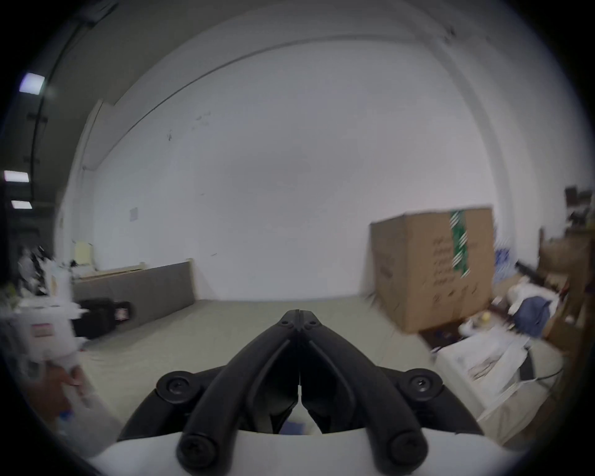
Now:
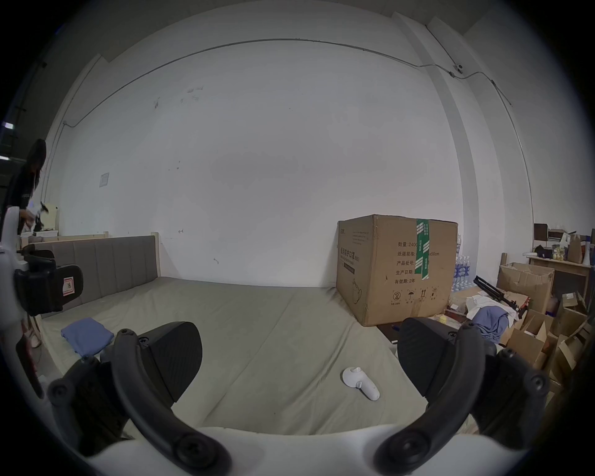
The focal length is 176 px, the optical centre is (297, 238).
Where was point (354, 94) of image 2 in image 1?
[360, 89]
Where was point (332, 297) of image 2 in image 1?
[372, 304]
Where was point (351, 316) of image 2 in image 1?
[391, 323]
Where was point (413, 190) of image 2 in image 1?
[440, 177]
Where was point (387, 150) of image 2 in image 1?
[406, 140]
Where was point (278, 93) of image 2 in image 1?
[284, 104]
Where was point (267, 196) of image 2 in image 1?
[293, 209]
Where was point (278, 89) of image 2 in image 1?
[283, 100]
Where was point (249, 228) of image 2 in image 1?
[281, 243]
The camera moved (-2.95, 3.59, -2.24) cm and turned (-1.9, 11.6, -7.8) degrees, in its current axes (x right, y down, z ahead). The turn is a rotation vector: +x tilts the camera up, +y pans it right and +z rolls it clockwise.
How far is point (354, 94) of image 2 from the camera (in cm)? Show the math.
In image 1: (360, 89)
Lens distortion: too large to triangulate
Depth by eye ~ 124.2 cm
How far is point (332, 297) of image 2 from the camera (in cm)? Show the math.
In image 1: (372, 304)
Lens distortion: too large to triangulate
Depth by eye ~ 106.8 cm
